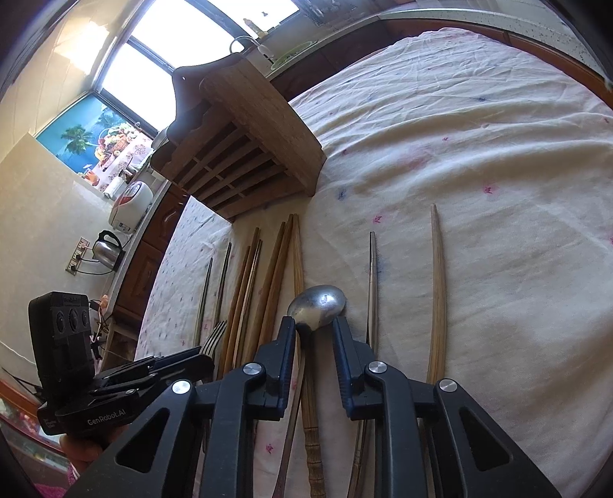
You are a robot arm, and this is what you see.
1. Distance of pixel 490,382 from the lens in inches? Answer in JSON.
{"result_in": 2.7}
2. whats closer to the camera pixel 460,276 or pixel 126,170
Answer in JSON.
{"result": "pixel 460,276"}
3. Which is further into the scene, pixel 394,362 or pixel 197,374? Answer in JSON.
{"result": "pixel 197,374"}
4. Tell me if pixel 233,156 is beyond 10 inches from the camera. Answer in JSON.
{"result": false}
5. I'm wondering how far pixel 460,276 is from pixel 233,156. I need it in inches. Answer in JSON.
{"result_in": 7.5}
